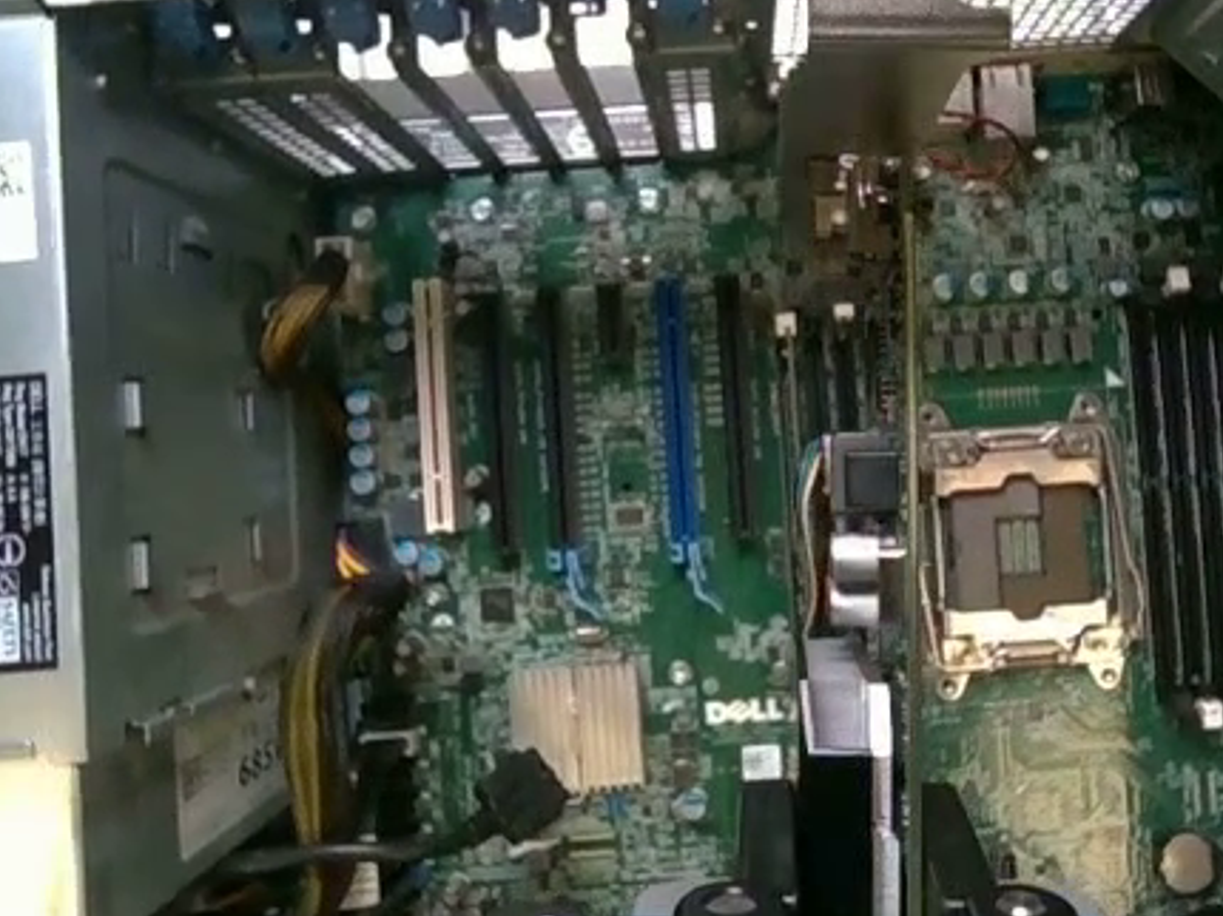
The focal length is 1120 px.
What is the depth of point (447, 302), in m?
0.382
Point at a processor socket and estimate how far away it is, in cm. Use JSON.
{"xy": [1031, 576], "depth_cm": 38.8}
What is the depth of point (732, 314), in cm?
38.4
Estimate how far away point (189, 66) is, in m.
0.283
